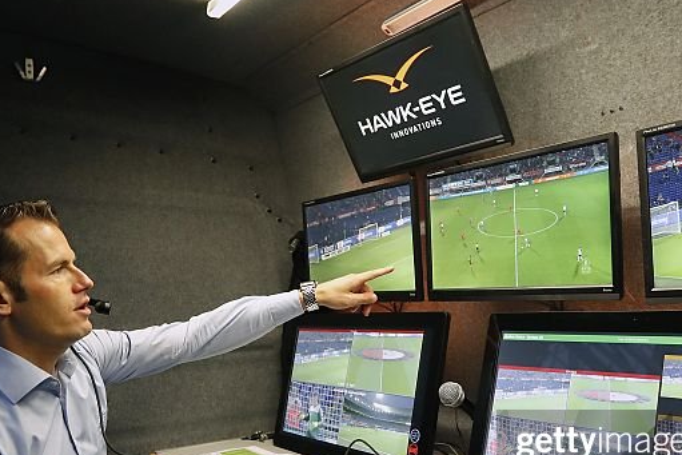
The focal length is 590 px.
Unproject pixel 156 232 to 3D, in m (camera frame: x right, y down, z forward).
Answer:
(-0.77, 0.04, 2.56)

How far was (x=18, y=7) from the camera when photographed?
2241mm

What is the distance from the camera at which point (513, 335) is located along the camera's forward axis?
144 centimetres

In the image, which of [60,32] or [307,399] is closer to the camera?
[307,399]

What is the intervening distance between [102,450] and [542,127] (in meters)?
1.53

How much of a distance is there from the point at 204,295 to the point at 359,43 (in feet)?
4.03

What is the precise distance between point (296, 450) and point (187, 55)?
169 centimetres

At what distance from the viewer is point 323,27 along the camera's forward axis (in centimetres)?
241

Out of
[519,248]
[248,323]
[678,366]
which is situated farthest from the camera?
[248,323]

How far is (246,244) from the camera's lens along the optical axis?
2778 mm

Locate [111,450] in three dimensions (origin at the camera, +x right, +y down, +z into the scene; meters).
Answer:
(-0.91, 0.89, 2.27)

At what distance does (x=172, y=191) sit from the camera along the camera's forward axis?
2.63m

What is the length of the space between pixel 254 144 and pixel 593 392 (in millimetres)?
2062

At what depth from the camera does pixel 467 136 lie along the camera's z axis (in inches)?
71.3

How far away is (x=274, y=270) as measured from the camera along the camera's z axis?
9.30ft

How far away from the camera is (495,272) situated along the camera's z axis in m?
1.64

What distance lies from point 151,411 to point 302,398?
0.76 metres

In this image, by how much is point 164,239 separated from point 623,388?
1.95 metres

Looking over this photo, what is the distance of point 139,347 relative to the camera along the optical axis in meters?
1.78

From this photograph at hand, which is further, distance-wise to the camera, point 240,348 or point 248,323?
point 240,348

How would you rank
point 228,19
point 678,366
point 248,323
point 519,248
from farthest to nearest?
point 228,19, point 248,323, point 519,248, point 678,366

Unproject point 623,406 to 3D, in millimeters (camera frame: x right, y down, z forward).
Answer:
(585, 371, 1162)
